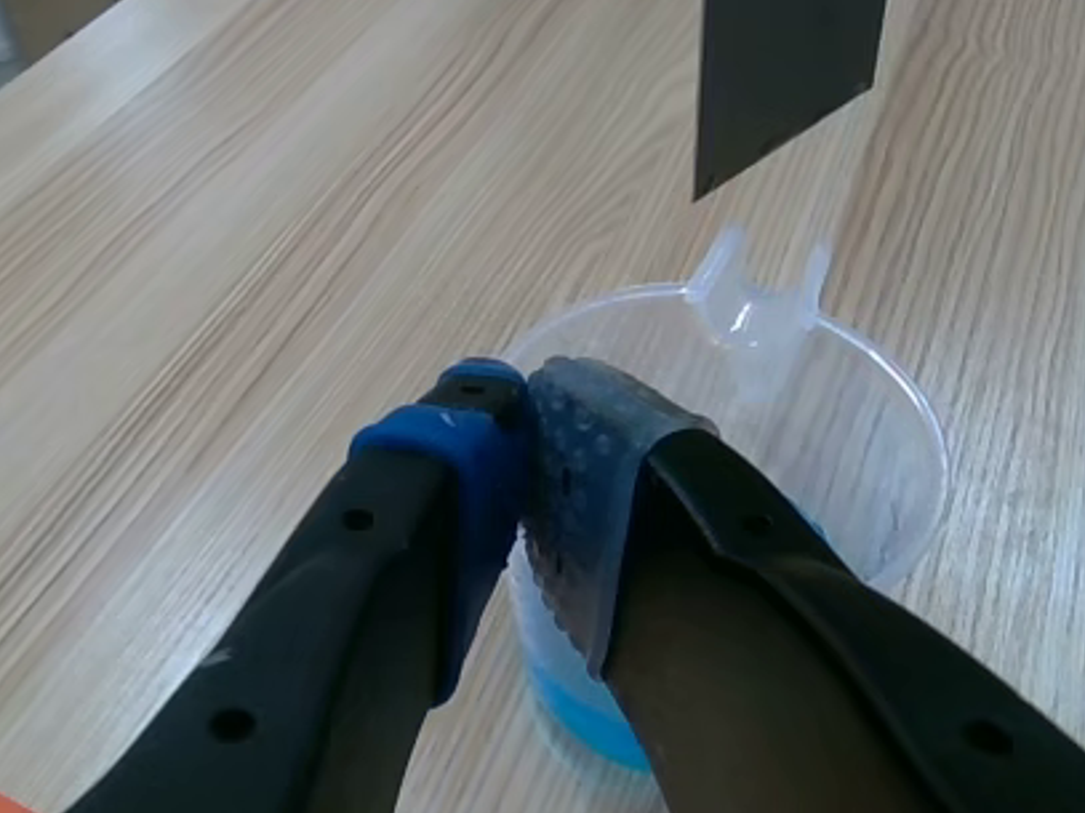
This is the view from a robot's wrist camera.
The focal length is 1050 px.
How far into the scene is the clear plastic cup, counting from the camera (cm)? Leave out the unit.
24
